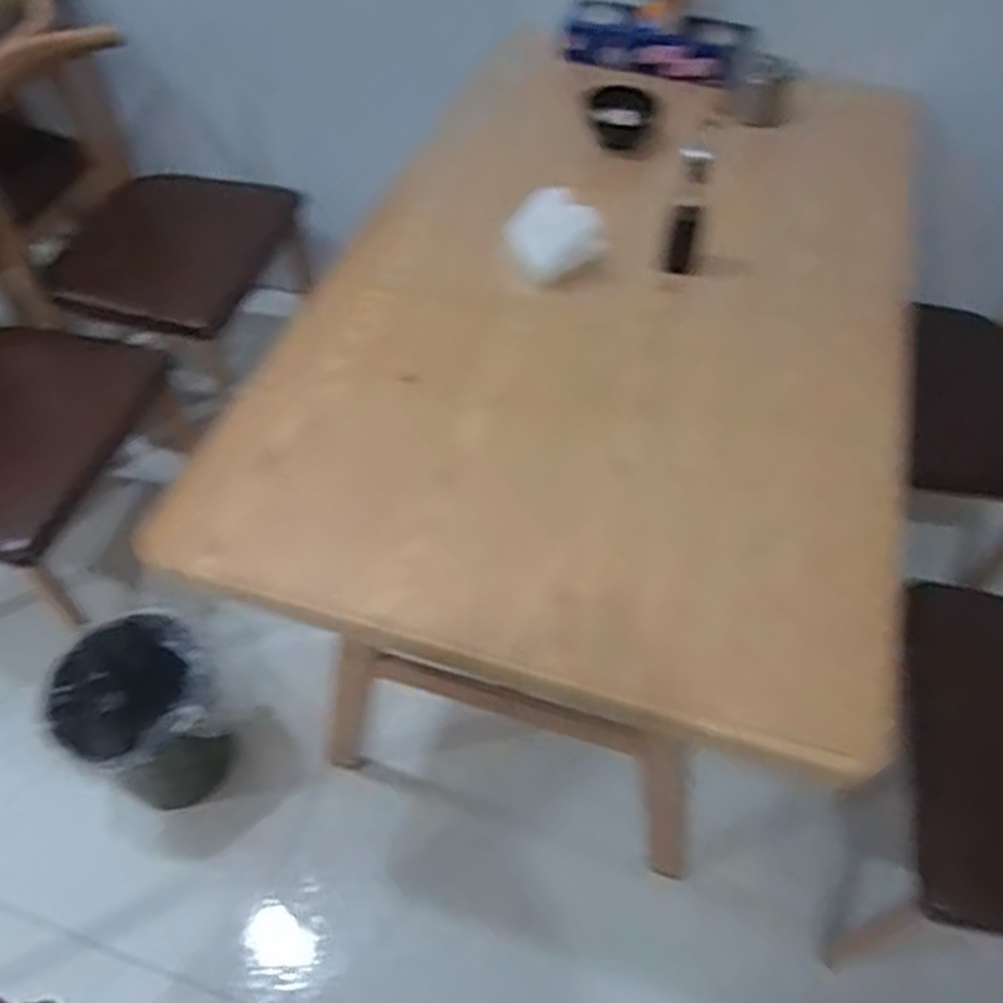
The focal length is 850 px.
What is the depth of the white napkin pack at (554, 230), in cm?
104.9
